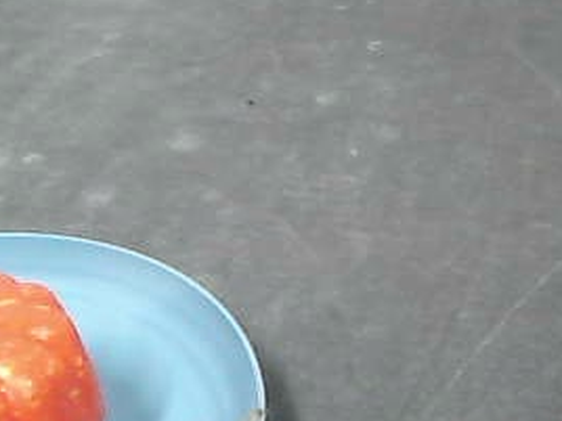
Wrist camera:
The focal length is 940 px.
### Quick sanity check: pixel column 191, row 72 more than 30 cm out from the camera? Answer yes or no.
Yes

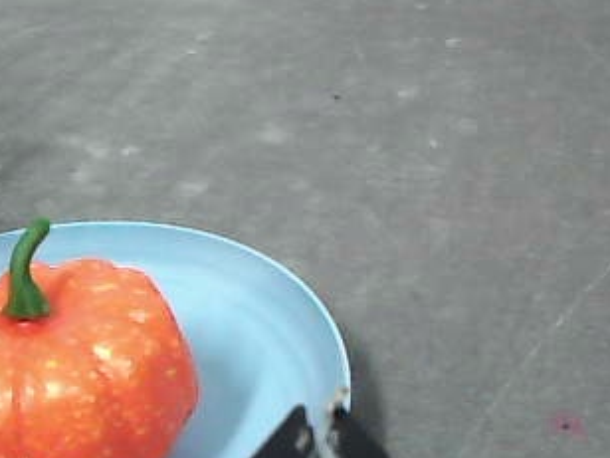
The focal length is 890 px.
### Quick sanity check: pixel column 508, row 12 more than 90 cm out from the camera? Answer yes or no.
No

